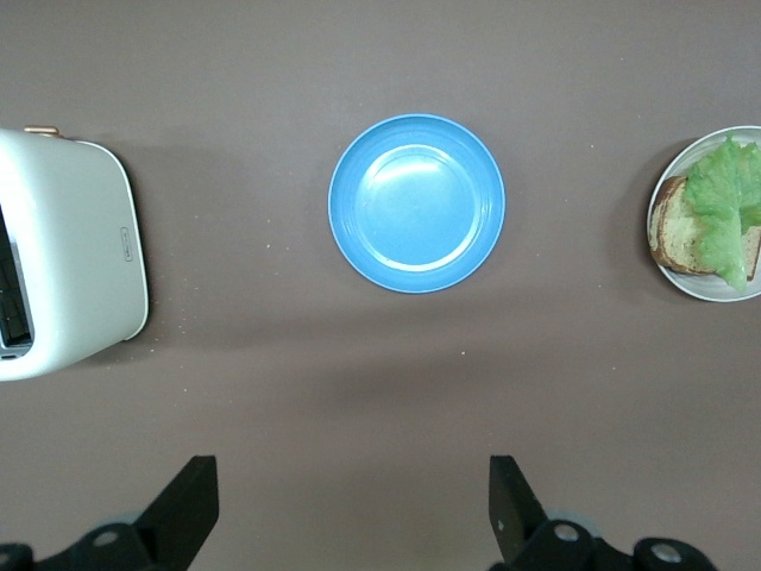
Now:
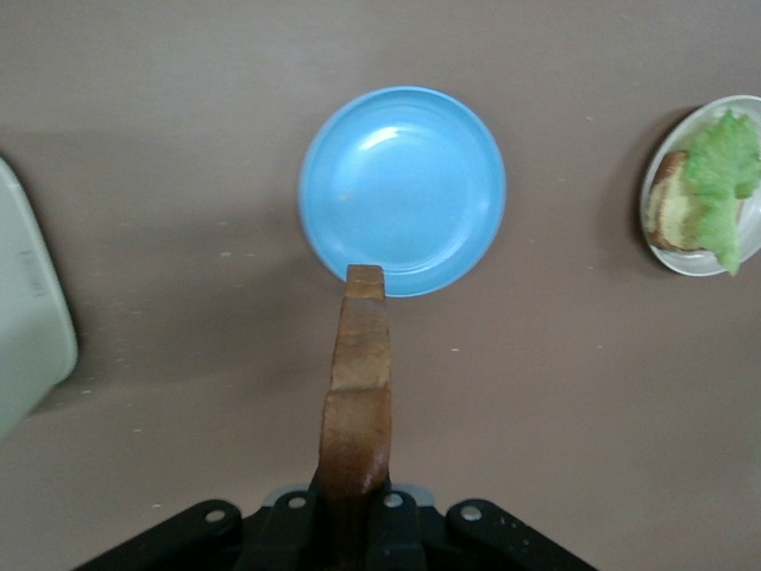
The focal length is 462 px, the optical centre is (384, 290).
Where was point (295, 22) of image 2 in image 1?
[335, 67]
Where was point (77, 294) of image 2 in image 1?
[156, 269]
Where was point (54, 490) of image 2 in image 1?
[117, 432]
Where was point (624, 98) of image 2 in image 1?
[627, 128]
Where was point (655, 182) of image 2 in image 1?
[657, 203]
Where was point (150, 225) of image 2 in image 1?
[214, 218]
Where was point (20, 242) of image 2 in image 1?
[121, 219]
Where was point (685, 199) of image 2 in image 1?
[690, 220]
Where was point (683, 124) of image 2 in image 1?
[686, 151]
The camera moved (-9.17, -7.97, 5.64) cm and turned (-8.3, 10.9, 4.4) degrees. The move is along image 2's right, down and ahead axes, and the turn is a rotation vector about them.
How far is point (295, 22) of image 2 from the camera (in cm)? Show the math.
Match in image 1: (335, 67)
Lens distortion: small
Without the rotation = (335, 67) rotated by (8.3, -10.9, -4.4) degrees = (212, -27)
Shift in x = 212 − 295 = -83 px
Pixels from centre = 212 − 384 = -172 px
Depth = (focal length × move right − pixels from centre × move ahead) ÷ shift = (462 × (-9.17) − (-172) × 5.64) ÷ (-83) = (-4236.54 − (-970.08)) ÷ (-83) = -3266.46 ÷ (-83) = 39.4 cm
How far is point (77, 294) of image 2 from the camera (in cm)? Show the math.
Match in image 1: (156, 269)
Lens distortion: small
Without the rotation = (156, 269) rotated by (8.3, -10.9, -4.4) degrees = (25, 218)
Shift in y = 218 − 294 = -76 px
Pixels from centre = 218 − 290 = -72 px
Depth = (focal length × move down − pixels from centre × move ahead) ÷ shift = (462 × (-7.97) − (-72) × 5.64) ÷ (-76) = (-3682.14 − (-406.08)) ÷ (-76) = -3276.06 ÷ (-76) = 43.1 cm
